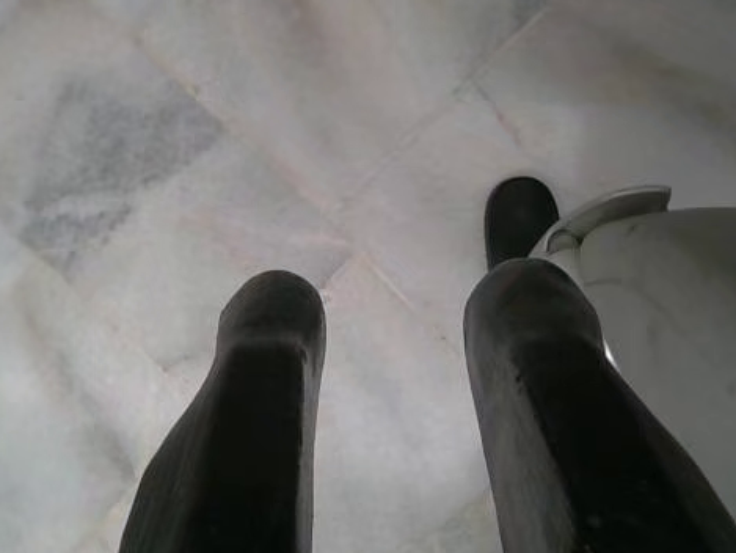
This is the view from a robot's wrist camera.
### The spot at pixel (524, 161) — depth? Use centimetres.
58 cm or so.

### Report the point-to-point distance between the spot at pixel (524, 161) and the spot at pixel (297, 84). Use centimetres.
I'd say 22 cm.

### Report the point-to-point distance between the spot at pixel (535, 212) and the spot at pixel (375, 13). Use centimetres.
23 cm or so.

### Distance of the spot at pixel (101, 219) from the lens? Use centimetres.
Estimated at 64 cm.

